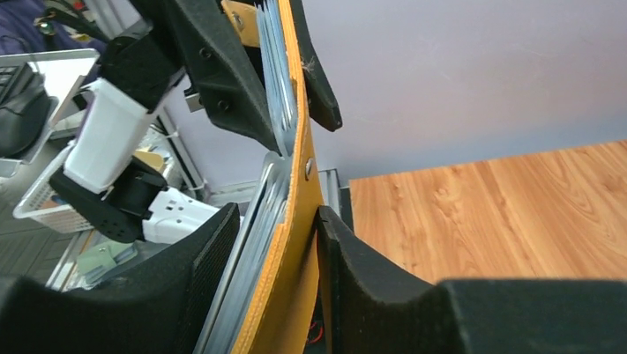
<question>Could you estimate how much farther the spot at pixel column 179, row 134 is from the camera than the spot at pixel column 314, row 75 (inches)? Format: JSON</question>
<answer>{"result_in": 22.3}</answer>
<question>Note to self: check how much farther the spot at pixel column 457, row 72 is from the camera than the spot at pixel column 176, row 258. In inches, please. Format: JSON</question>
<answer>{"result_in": 22.6}</answer>
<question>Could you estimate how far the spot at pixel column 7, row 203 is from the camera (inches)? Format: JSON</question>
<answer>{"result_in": 96.6}</answer>
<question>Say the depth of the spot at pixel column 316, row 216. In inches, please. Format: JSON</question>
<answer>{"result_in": 5.6}</answer>
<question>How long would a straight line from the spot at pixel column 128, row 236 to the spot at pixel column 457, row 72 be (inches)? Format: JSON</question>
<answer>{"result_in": 22.9}</answer>
